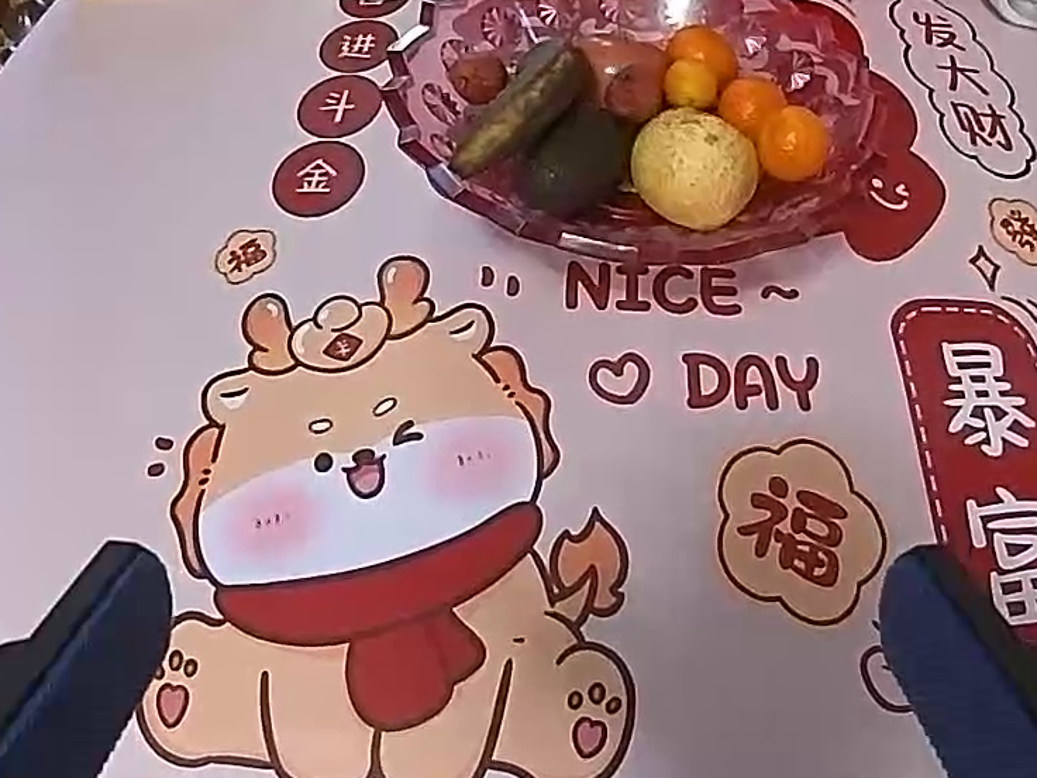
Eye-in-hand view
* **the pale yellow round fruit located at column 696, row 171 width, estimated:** 6.4cm
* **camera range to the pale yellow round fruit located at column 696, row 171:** 42.4cm
